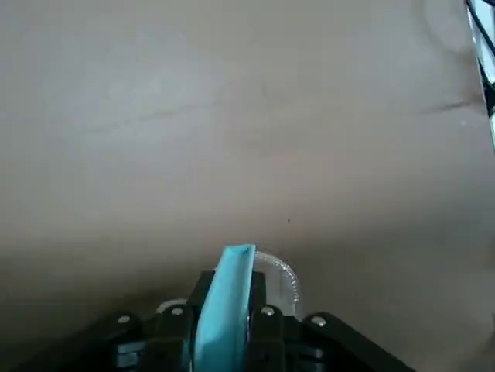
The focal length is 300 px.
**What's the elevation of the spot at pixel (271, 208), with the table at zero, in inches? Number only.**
0.0

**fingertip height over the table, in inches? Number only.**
10.3

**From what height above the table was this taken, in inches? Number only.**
16.4

